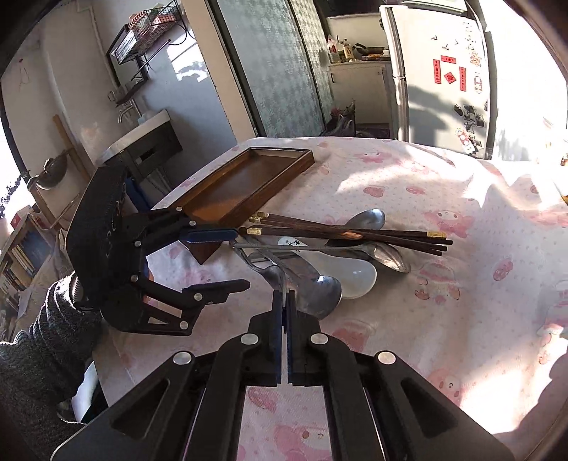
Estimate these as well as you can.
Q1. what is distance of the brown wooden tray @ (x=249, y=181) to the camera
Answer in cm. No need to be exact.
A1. 39 centimeters

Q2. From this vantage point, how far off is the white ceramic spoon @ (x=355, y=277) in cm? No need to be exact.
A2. 18 centimeters

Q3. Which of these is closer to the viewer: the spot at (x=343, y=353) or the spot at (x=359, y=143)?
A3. The spot at (x=343, y=353)

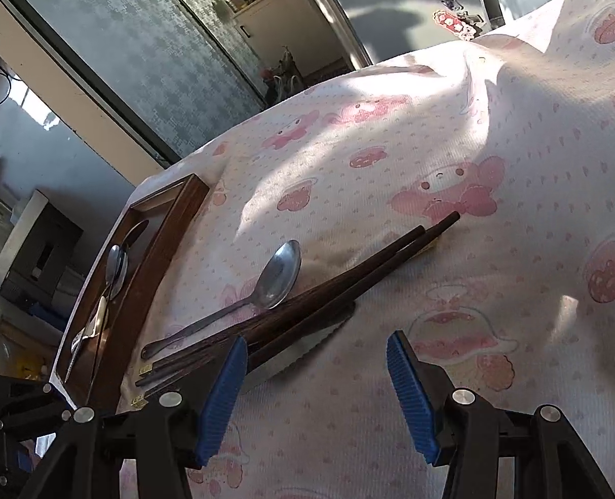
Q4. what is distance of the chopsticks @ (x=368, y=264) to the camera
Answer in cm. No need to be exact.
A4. 16 centimeters

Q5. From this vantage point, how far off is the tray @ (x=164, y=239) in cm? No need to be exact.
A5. 29 centimeters

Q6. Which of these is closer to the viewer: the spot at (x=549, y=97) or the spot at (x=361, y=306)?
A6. The spot at (x=549, y=97)

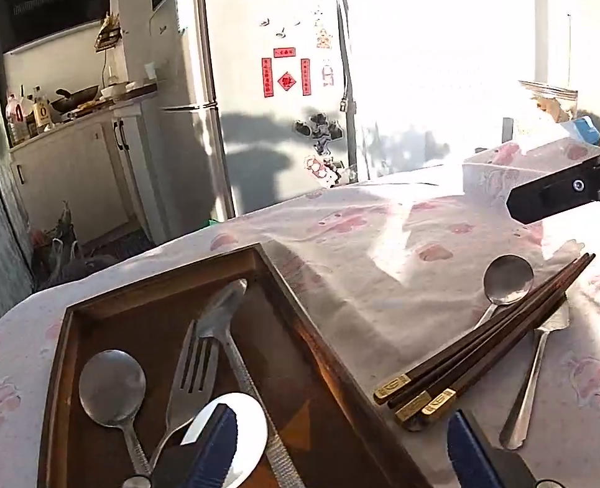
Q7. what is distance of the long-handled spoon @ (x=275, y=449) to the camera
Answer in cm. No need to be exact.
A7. 15 centimeters

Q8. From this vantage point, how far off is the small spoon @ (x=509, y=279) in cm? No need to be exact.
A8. 26 centimeters

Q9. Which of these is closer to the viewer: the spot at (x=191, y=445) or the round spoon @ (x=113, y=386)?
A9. The spot at (x=191, y=445)

